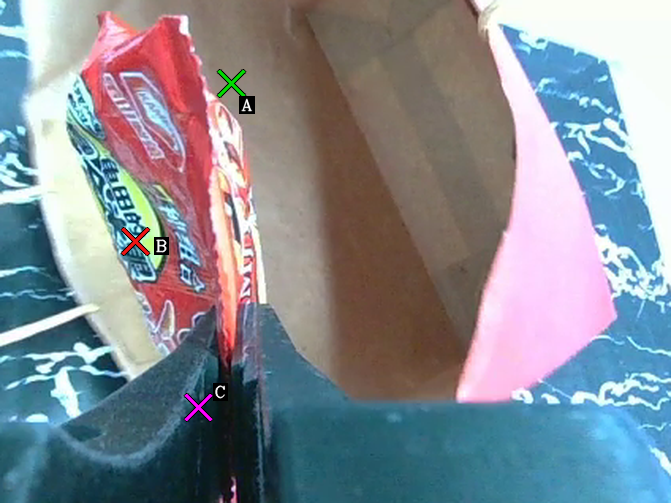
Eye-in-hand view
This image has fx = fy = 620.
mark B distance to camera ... 16.5 centimetres
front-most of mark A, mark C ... Mark C
